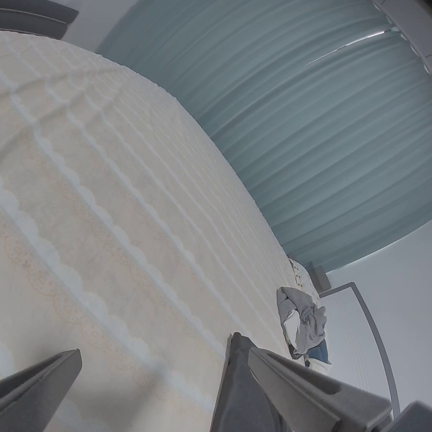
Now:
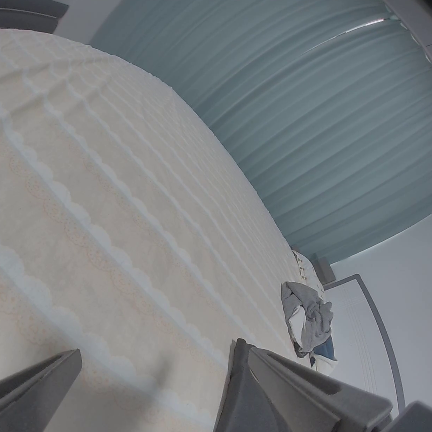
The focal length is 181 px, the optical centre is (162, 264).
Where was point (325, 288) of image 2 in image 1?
[320, 296]
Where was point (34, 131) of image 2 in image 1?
[61, 139]
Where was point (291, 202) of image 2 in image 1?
[288, 211]
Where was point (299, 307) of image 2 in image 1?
[293, 311]
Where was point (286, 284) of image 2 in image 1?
[281, 289]
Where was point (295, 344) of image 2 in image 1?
[290, 346]
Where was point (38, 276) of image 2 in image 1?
[71, 265]
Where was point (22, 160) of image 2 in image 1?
[52, 164]
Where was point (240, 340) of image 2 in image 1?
[236, 334]
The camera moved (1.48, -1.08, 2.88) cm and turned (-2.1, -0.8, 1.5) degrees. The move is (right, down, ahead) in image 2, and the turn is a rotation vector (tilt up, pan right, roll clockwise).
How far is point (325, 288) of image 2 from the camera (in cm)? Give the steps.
Same point in image 1: (320, 296)
Lens distortion: too large to triangulate
Estimated depth ≈ 121.1 cm
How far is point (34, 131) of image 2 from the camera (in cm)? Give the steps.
Same point in image 1: (61, 139)
Lens distortion: too large to triangulate
Estimated depth ≈ 14.9 cm
